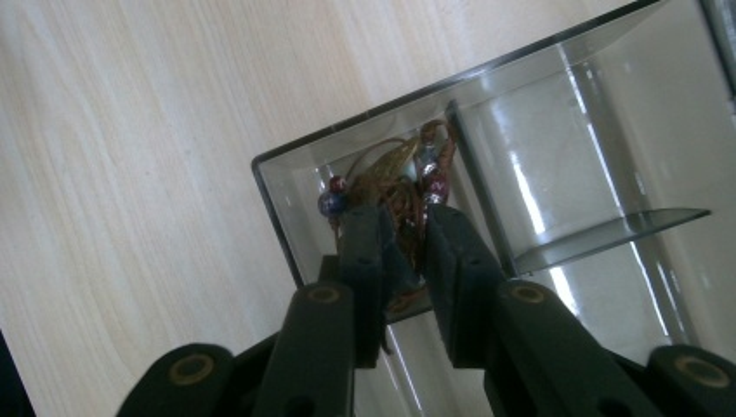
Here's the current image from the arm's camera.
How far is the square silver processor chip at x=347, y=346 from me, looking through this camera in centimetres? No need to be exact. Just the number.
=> Not in frame.
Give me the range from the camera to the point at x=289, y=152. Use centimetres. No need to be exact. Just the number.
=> 11
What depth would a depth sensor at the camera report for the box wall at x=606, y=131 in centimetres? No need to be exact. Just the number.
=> 14
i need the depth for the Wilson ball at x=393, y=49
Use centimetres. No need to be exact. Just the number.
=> Wilson ball not visible.
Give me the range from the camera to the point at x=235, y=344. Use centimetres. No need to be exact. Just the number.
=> 16
